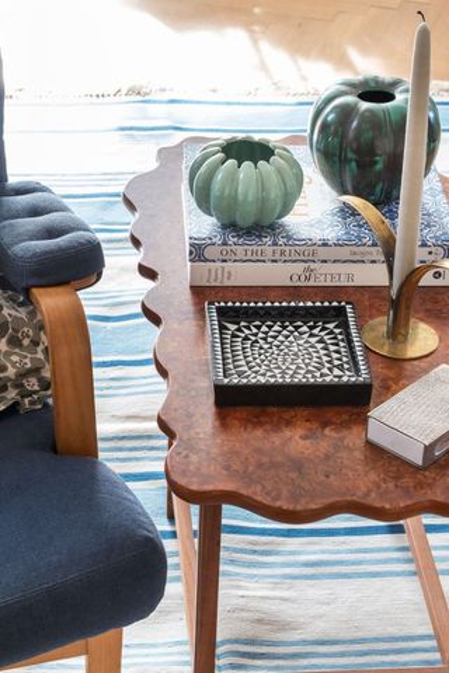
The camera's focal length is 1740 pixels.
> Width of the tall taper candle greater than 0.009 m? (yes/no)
yes
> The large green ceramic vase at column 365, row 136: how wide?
0.14 m
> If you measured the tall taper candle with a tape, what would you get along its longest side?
0.27 m
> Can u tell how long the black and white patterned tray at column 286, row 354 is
0.16 m
